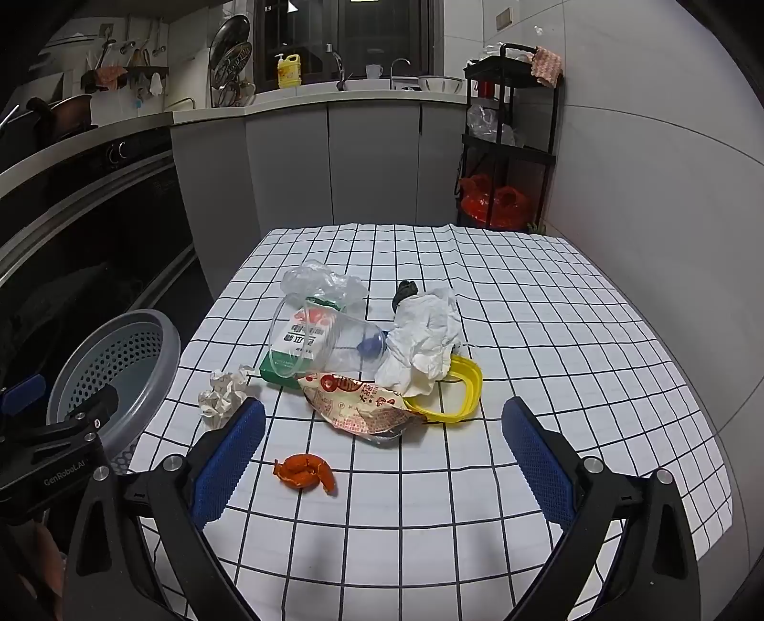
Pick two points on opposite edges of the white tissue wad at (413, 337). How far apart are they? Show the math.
Actual size ≈ 6.4 cm
Edge pixels: (391, 330), (453, 351)
Apparent size = sqrt((453 - 391)^2 + (351 - 330)^2) = 65 px
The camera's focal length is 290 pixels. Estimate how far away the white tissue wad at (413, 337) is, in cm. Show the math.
Distance = focal length * actual size / apparent size = 290 * 6.4 / 65 = 28.6 cm
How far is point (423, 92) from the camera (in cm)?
83.4
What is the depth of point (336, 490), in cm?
20.1
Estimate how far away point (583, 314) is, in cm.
37.0
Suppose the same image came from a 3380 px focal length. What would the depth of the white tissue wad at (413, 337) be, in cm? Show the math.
Distance = focal length * actual size / apparent size = 3380 * 6.4 / 65 = 332.8 cm
